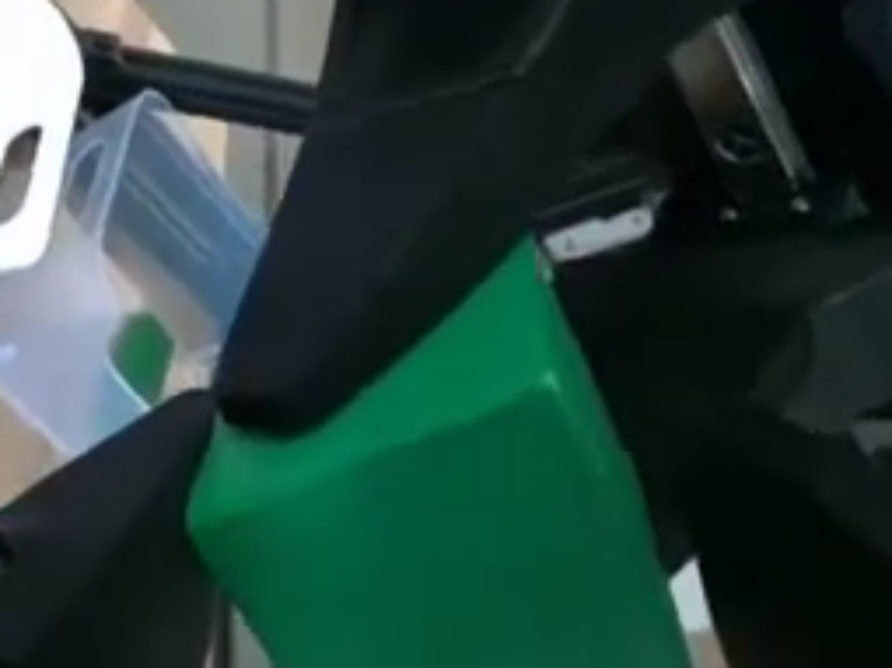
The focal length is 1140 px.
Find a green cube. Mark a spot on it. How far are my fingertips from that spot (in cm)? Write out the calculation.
Where the fingertips would meet: pixel (480, 449), depth ≈ 11.0 cm
Green cube: pixel (425, 540), depth ≈ 9.1 cm
Forward = object depth - fingertip depth = 9.1 - 11.0 = -1.9 cm
Right of the fingertips ≈ -0.6 cm
Down from the fingertips ≈ 0.4 cm
Distance = sqrt(forward^2 + right^2 + down^2) = sqrt((-1.9)^2 + (-0.6)^2 + 0.4^2) = 2.0 cm
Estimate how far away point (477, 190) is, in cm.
10.1
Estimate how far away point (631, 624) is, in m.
0.094
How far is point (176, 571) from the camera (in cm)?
8.6
